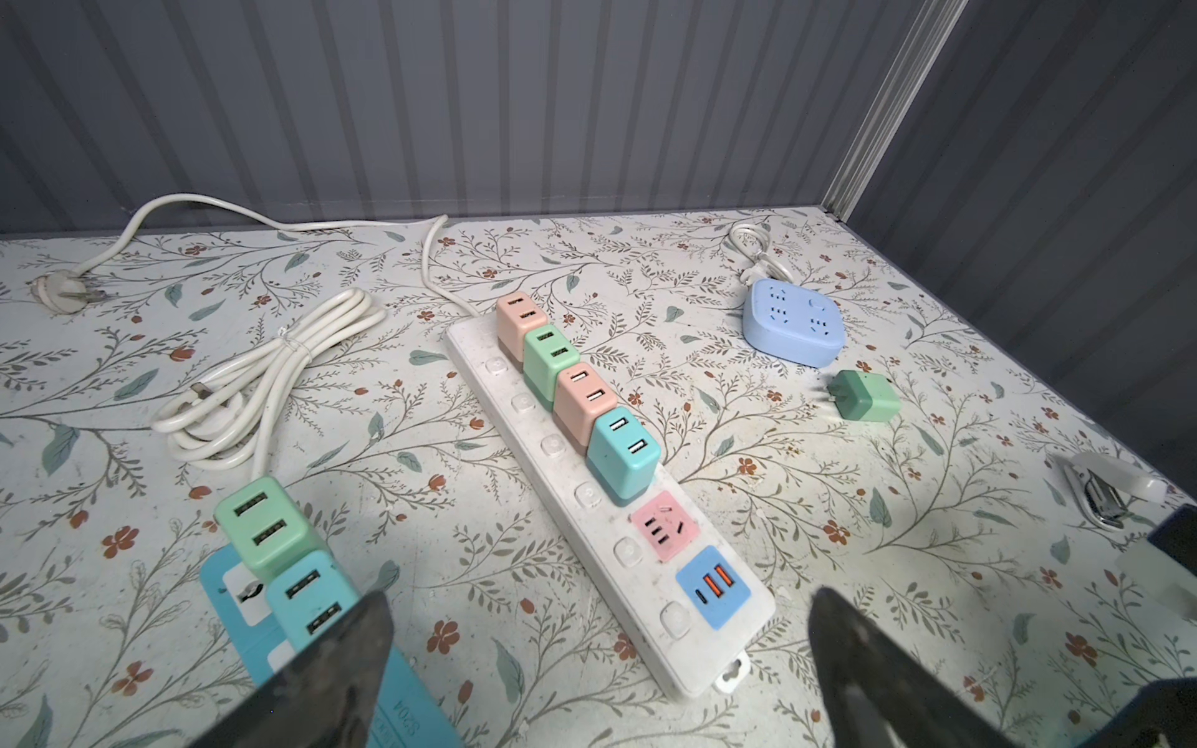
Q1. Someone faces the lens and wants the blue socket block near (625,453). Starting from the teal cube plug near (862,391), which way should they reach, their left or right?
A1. right

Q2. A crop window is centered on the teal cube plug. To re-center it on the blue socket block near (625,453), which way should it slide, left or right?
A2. left

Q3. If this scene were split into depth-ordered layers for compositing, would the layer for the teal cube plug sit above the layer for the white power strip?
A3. no

